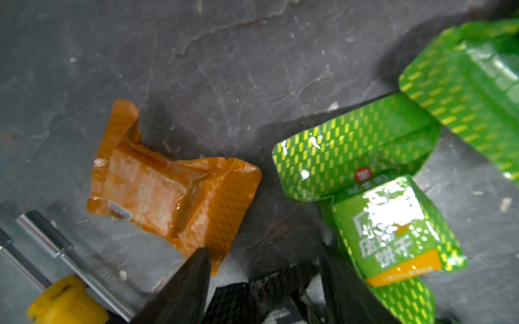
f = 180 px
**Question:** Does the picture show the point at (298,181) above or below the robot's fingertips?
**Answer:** above

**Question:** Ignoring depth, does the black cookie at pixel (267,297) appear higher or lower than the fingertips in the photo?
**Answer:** lower

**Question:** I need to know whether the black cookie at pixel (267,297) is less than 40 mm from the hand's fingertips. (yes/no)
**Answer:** yes

